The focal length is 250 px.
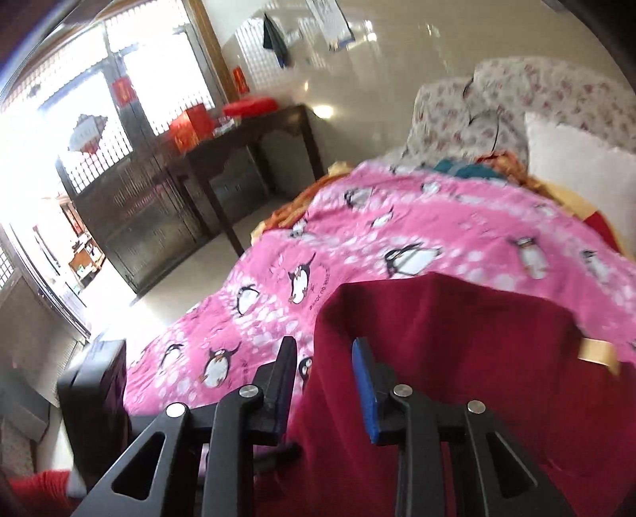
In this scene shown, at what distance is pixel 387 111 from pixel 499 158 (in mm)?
761

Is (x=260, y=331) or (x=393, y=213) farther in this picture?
(x=393, y=213)

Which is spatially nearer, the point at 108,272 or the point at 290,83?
the point at 290,83

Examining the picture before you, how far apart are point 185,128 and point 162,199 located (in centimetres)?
73.4

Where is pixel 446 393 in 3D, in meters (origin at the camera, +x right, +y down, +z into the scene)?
(0.076, 0.067, 0.122)

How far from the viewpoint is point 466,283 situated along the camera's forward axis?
0.149 m

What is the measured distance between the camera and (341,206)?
400mm

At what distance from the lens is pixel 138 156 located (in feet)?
4.653

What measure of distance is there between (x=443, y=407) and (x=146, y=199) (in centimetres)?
231.0

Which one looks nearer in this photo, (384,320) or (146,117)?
(384,320)

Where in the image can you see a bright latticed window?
(80,111)

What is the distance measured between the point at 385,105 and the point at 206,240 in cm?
188.5

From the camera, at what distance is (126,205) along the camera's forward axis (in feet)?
5.004

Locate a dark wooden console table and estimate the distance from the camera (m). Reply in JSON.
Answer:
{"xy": [232, 137], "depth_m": 1.166}

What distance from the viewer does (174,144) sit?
1.557 m

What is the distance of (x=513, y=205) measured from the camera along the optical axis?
8.66 inches

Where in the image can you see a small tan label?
[596, 352]

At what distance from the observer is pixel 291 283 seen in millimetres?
276

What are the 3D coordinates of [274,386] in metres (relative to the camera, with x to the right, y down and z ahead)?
(-0.016, 0.036, 0.080)

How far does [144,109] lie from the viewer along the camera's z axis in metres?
1.263
